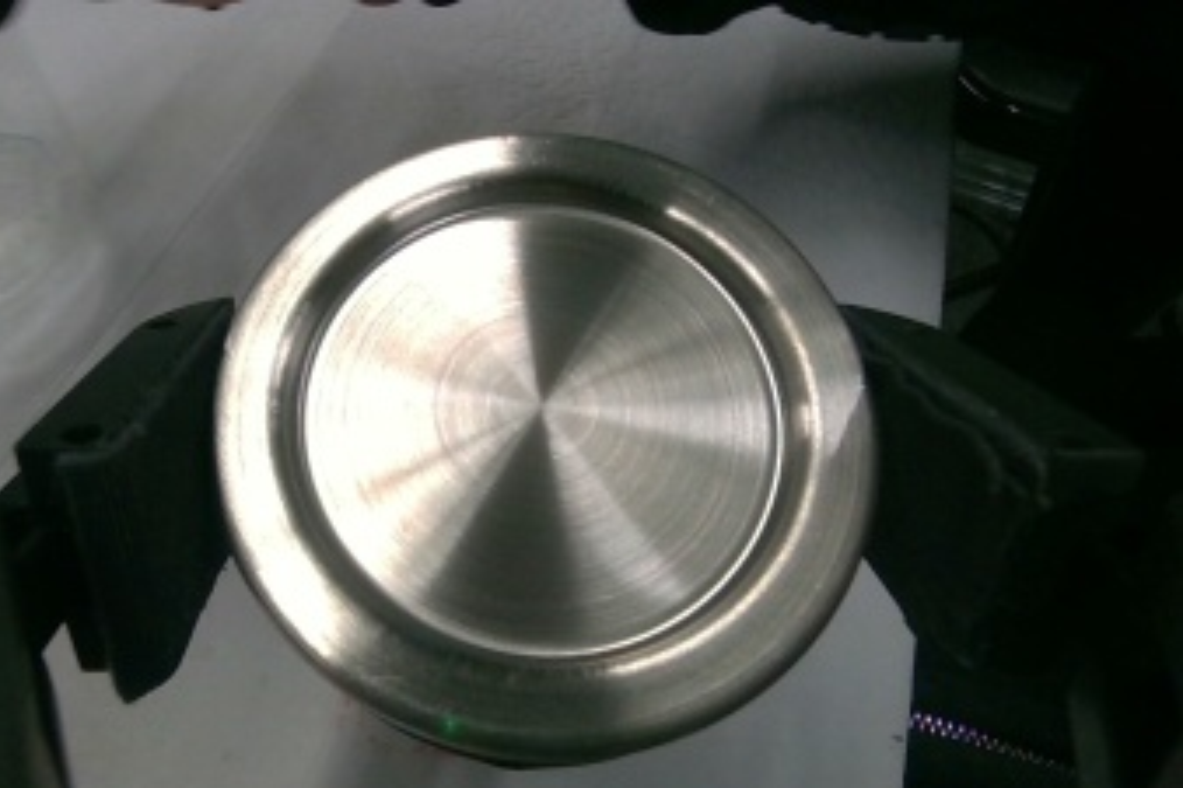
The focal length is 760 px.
Prompt: Would you say the lid at 540,425 is wider than 0.1 m?
Response: No

Prompt: Tell me the distance from the camera to the lid at 540,425. Give it in metres. Digits only.
Response: 0.084

